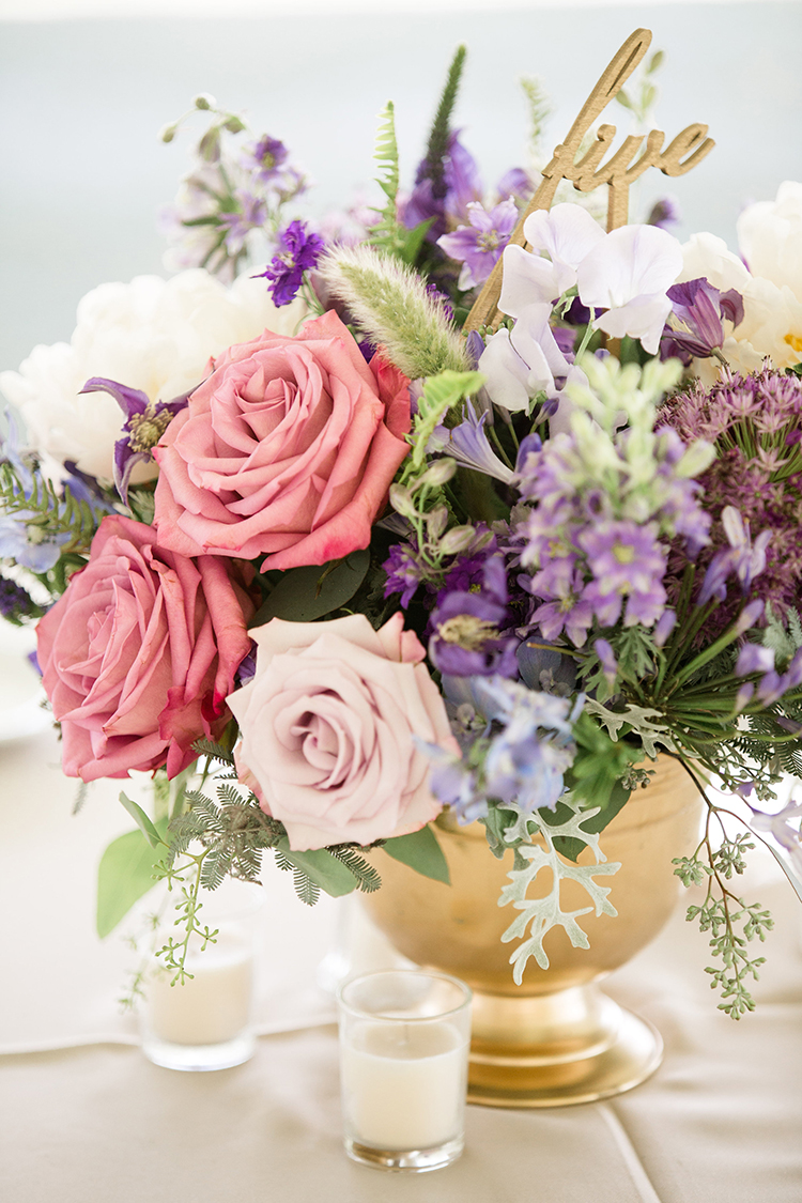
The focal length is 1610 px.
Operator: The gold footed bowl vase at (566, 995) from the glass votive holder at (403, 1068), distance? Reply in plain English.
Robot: About 10.9cm.
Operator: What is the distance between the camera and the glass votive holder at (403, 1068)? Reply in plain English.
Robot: That's 62.5cm.
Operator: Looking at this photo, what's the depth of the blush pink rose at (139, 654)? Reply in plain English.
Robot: Depth: 56.4cm.
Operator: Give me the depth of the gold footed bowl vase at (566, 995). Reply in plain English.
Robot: I'd say 70.7cm.
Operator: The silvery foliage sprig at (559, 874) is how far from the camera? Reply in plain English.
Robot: Maybe 56.9cm.
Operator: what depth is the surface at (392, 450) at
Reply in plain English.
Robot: Estimated at 55.8cm.
